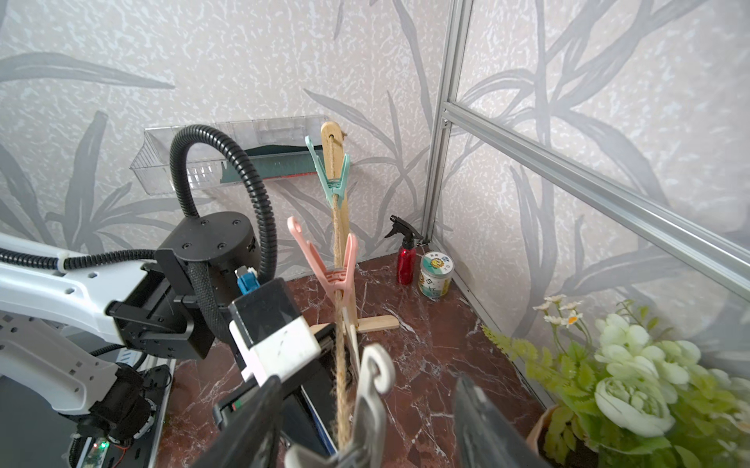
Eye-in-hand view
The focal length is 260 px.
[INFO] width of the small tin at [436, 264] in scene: 76 mm
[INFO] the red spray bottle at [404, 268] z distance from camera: 707 mm
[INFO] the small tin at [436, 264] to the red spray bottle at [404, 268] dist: 83 mm
